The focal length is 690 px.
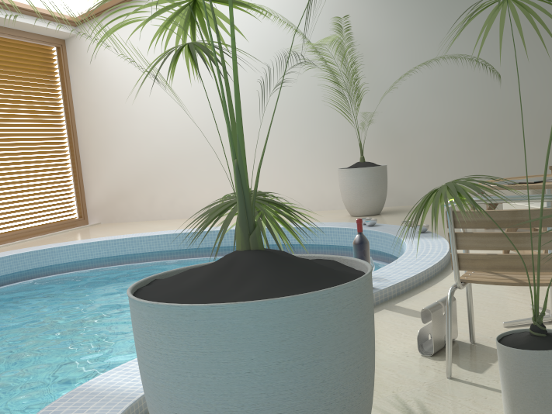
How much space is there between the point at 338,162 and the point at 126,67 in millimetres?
3721

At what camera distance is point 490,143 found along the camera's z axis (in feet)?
31.3

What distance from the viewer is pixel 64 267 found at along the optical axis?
8.20 meters

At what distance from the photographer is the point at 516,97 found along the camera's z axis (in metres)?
9.36

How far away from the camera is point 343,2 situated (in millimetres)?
9938

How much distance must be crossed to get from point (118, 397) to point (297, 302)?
4.51 feet

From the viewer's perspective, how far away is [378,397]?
2.61 metres

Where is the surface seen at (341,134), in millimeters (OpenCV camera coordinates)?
(970, -1061, 10141)

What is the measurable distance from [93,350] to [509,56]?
7109 millimetres

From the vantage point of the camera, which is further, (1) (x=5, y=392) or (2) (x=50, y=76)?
(2) (x=50, y=76)

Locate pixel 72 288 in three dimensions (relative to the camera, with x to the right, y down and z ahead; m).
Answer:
(-2.10, 0.84, 7.13)

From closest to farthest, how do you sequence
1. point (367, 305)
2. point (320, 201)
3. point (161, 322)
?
point (161, 322)
point (367, 305)
point (320, 201)

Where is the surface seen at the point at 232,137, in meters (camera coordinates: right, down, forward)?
(-0.11, -0.18, 1.82)

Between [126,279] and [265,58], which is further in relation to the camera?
[265,58]

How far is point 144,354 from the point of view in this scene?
1.71 metres

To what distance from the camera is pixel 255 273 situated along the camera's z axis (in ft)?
5.74

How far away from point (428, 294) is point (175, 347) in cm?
291

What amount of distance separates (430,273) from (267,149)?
19.9ft

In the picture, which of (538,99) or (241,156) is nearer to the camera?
(241,156)

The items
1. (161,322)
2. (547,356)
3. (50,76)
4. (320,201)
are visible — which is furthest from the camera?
(50,76)

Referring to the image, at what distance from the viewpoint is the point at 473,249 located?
8.98ft

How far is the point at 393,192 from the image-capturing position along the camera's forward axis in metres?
10.0

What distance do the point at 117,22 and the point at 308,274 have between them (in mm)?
10102
